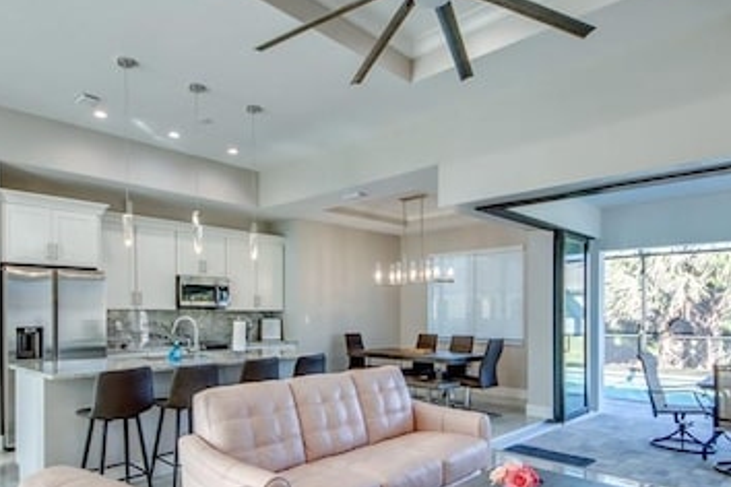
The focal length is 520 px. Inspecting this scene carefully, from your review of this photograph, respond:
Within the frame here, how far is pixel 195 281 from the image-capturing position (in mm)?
6682

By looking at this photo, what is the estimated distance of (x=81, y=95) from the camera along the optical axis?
462 cm

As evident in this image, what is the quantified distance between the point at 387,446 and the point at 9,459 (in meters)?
3.59

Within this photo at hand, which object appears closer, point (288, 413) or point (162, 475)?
point (288, 413)

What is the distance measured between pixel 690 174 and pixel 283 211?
15.5 feet

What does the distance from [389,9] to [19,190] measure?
13.8ft

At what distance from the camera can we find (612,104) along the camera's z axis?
13.9ft

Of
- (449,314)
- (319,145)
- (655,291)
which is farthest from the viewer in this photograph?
(449,314)

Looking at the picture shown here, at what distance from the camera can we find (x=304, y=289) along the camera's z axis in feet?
26.1

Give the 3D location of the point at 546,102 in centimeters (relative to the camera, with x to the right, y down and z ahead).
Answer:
(148, -113, 459)

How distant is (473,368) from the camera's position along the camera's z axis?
8.03m

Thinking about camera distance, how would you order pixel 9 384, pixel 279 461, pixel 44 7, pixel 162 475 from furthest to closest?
pixel 9 384 > pixel 162 475 > pixel 44 7 > pixel 279 461

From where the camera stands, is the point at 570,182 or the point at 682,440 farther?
the point at 682,440

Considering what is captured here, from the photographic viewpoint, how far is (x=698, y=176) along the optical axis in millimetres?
4244

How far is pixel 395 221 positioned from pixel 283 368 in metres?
4.60

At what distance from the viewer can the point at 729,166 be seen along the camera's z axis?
13.0 feet

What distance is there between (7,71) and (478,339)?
7199mm

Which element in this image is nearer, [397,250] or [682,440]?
[682,440]

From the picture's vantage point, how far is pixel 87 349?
5382 millimetres

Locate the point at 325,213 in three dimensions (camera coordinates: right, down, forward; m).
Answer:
(-0.64, -0.39, 7.90)

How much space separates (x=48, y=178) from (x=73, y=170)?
0.43m

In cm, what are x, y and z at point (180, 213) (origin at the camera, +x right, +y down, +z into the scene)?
(-251, -36, 695)

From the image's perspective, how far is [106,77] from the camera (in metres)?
4.30
